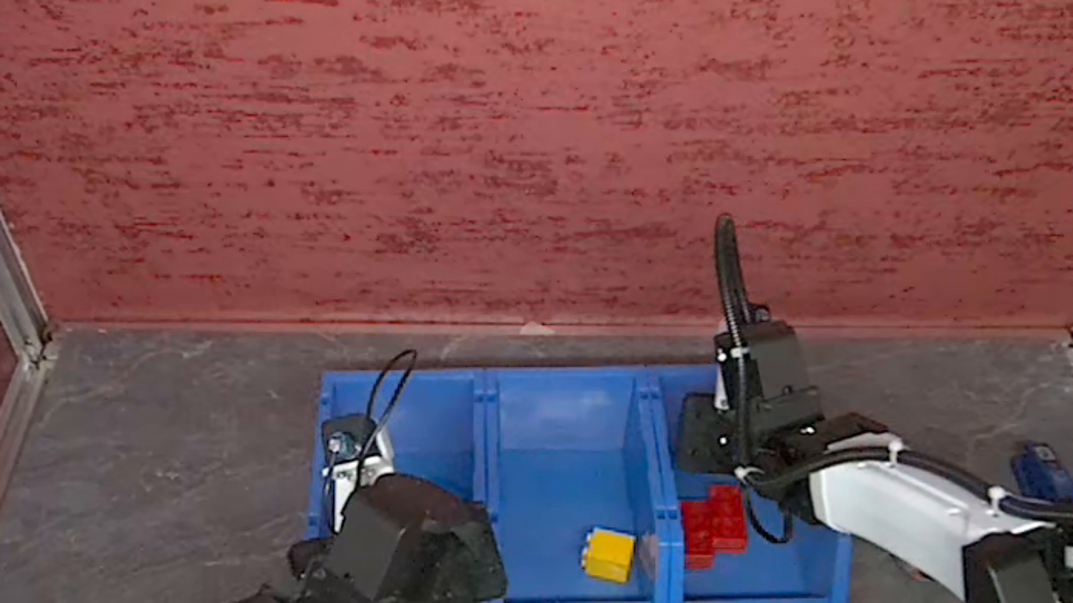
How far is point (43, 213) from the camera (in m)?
1.159
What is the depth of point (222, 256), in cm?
119.6
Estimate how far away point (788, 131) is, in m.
1.062
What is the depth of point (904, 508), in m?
0.680
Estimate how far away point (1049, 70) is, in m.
1.018
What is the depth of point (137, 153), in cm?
110.0
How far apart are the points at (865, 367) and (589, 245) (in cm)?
32.8
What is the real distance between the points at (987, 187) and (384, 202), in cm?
60.5
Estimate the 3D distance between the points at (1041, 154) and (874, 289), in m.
0.211
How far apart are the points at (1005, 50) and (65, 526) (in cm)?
97.9
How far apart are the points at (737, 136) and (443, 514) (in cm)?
60.9
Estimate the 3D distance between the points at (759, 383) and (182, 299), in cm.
69.8
